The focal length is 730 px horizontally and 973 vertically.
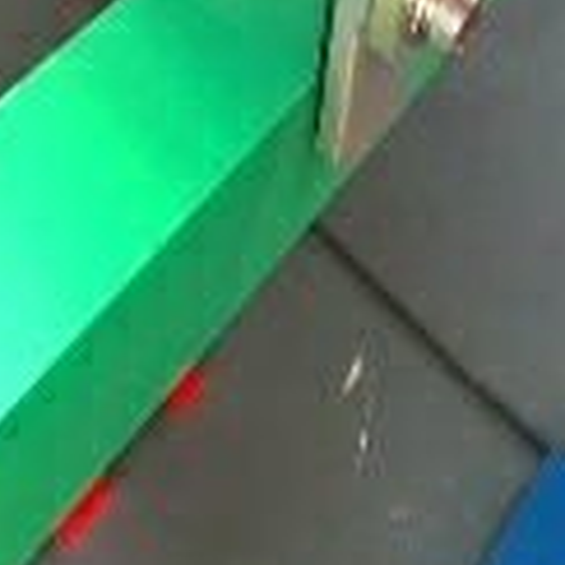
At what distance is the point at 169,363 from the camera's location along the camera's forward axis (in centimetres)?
15.3

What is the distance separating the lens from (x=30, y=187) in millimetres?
128

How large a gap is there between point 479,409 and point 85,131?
0.30m

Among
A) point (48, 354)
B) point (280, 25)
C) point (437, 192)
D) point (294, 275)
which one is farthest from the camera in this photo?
point (294, 275)

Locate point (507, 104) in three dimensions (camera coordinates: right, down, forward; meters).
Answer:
(0.112, -0.068, 0.368)

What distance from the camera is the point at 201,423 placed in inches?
14.97

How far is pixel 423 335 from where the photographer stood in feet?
1.32

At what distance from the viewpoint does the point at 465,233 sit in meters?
0.39

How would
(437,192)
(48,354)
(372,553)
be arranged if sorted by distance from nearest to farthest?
(48,354) < (372,553) < (437,192)

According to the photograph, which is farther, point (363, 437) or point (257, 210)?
point (363, 437)

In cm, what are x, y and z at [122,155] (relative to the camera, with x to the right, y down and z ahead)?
(-3.0, -1.8, 13.3)

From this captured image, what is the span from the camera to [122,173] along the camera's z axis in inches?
5.16

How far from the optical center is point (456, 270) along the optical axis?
390 mm

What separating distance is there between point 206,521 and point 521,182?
200 millimetres

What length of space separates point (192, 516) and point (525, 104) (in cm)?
22.4

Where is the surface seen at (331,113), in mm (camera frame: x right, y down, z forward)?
(10, -25, 144)

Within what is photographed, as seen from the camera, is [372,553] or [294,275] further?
[294,275]

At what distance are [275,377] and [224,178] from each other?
0.27 meters

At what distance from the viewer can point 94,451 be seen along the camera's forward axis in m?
0.14

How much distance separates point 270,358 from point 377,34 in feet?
0.91

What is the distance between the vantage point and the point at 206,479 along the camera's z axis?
1.208 ft

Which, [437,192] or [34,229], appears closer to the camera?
[34,229]
